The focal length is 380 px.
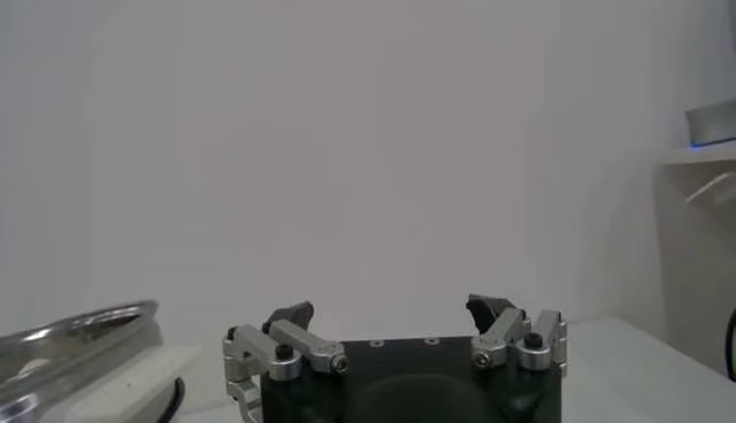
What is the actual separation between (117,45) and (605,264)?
0.778 m

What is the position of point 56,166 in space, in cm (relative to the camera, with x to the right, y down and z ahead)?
(-49.5, -8.3, 59.1)

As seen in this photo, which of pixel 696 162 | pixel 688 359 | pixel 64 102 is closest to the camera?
pixel 688 359

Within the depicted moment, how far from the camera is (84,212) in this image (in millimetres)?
593

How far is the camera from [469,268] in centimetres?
55.4

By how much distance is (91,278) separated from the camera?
1.967 ft

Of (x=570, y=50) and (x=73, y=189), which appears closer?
(x=570, y=50)

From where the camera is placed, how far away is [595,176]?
521mm

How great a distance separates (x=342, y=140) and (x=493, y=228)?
0.823 ft

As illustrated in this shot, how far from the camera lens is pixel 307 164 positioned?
0.559 meters

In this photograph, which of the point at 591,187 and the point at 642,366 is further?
the point at 591,187

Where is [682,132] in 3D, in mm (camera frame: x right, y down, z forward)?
(418, -115, 502)

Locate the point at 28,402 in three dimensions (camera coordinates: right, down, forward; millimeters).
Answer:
(-174, 93, 191)

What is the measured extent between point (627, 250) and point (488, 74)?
0.314 metres

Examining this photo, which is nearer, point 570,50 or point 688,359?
point 688,359

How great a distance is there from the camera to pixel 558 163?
523mm

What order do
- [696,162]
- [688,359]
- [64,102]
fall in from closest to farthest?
[688,359], [696,162], [64,102]

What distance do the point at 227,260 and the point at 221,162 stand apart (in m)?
0.150

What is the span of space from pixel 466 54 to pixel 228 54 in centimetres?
33.7

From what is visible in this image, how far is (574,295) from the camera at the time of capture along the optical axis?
54.5cm

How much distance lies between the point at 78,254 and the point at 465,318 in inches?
24.24

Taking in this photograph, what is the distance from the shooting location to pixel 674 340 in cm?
53.4

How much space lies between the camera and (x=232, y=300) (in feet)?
1.933
